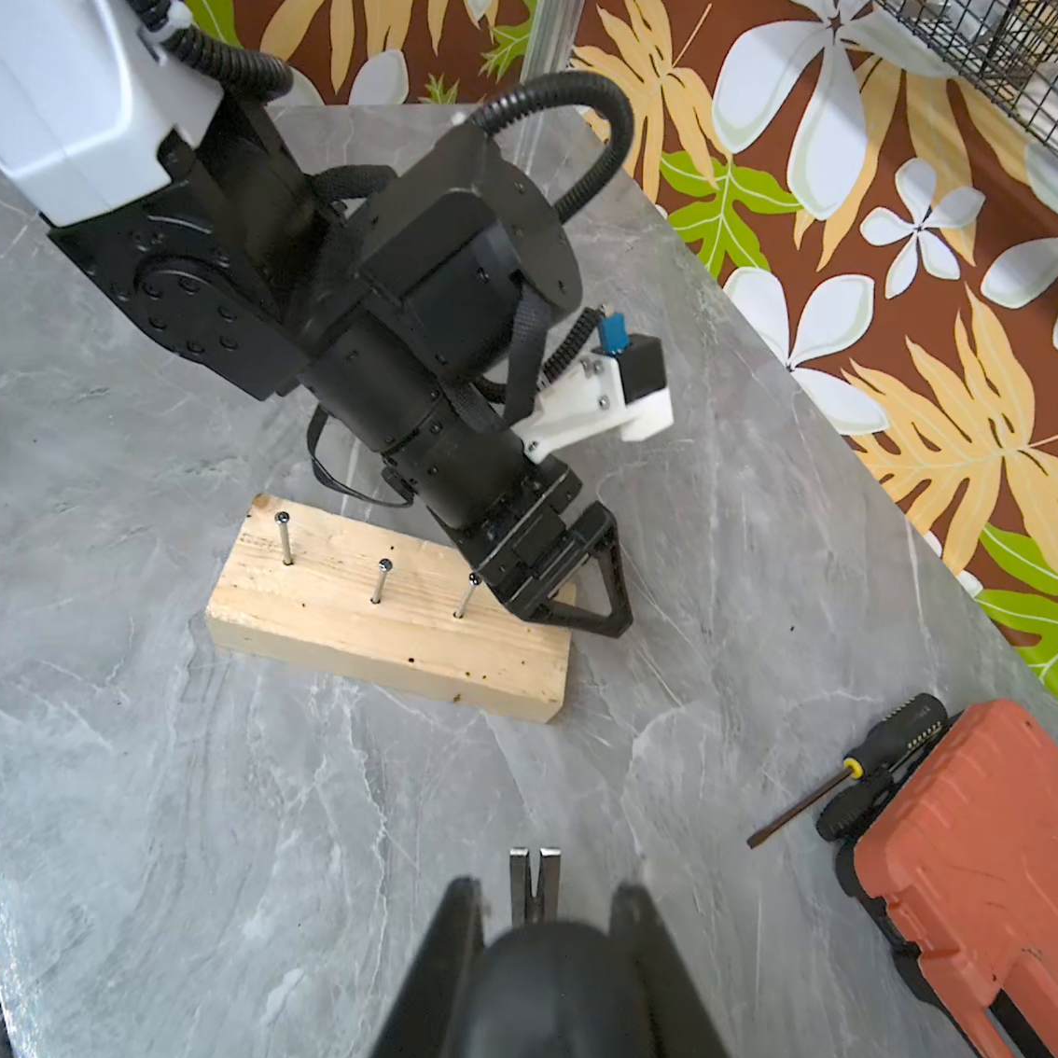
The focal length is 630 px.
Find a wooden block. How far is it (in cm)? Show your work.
Pixel: (297, 612)
Edge pixels: (225, 566), (567, 652)
Apparent span = √((567 - 225)² + (652 - 566)²) = 353 px
Actual span ≈ 20.0 cm
Depth = focal length × actual span / apparent span = 630 × 20.0 / 353 = 35.7 cm
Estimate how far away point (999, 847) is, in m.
0.388
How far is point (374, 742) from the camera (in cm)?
36.5
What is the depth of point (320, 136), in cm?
60.8
